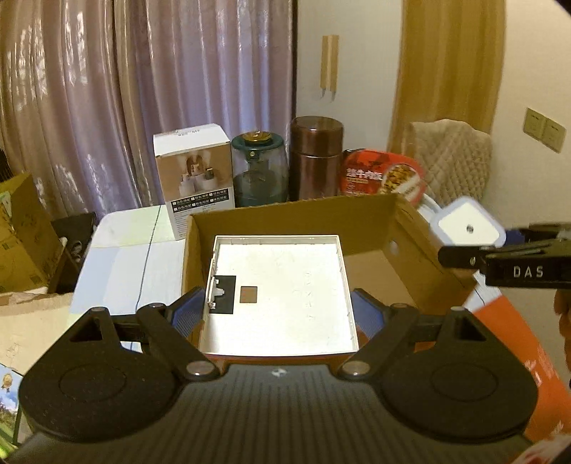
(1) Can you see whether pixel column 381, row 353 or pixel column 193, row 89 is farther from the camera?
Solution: pixel column 193, row 89
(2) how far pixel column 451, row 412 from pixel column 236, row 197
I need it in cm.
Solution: around 50.8 cm
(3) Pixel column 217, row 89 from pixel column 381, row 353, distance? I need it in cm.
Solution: around 134.2 cm
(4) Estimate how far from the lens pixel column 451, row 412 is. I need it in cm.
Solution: around 3.7 cm
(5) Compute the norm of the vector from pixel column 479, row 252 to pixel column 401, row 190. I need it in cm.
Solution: around 44.6 cm
